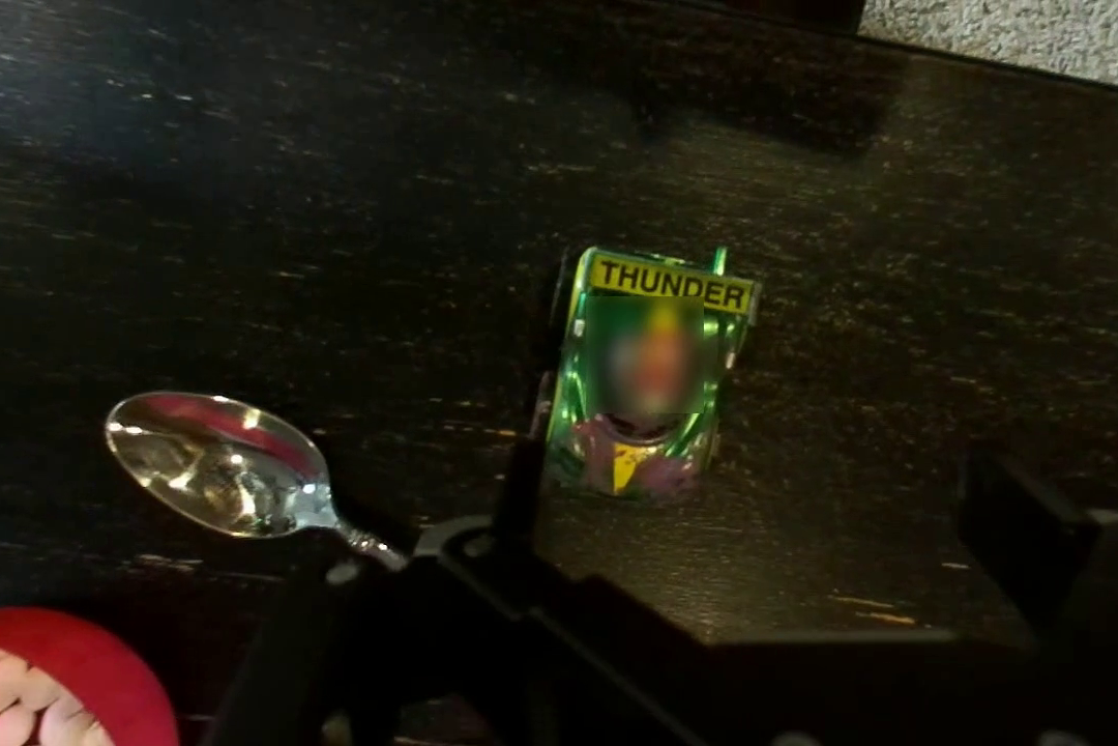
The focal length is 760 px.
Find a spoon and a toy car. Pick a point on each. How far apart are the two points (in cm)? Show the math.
Spoon: pixel (219, 464), depth ≈ 24.1 cm
Toy car: pixel (637, 456), depth ≈ 23.5 cm
Offset in the image plane ≈ 13.2 cm
Depth offset = 24.1 − 23.5 = 0.6 cm
Distance = √(offset in the image plane² + depth offset²) = √(13.2² + 0.6²) = 13.2 cm
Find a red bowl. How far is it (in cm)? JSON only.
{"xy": [101, 664], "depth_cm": 23.9}
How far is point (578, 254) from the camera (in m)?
0.258
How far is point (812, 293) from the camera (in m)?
0.263
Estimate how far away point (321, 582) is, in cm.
10.4
